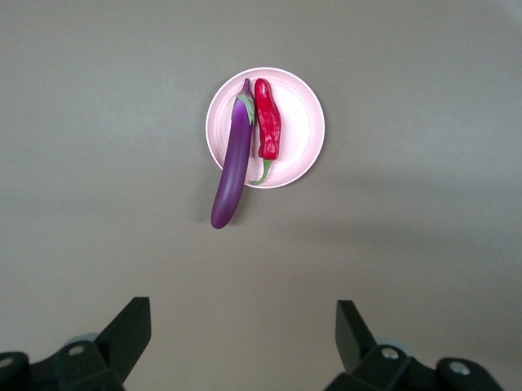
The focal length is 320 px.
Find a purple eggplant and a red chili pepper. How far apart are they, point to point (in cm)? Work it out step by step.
Purple eggplant: pixel (243, 112), depth ≈ 50.8 cm
Red chili pepper: pixel (269, 117), depth ≈ 51.2 cm
Offset in the image plane ≈ 4.3 cm
Depth offset = 51.2 - 50.8 = 0.4 cm
Straight-line distance = sqrt(offset in the image plane^2 + depth offset^2) = sqrt(4.3^2 + 0.4^2) = 4.3 cm
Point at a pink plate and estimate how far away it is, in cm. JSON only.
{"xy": [298, 103], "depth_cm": 53.5}
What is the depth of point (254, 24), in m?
0.524
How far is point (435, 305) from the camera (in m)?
0.593
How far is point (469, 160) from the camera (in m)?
0.547
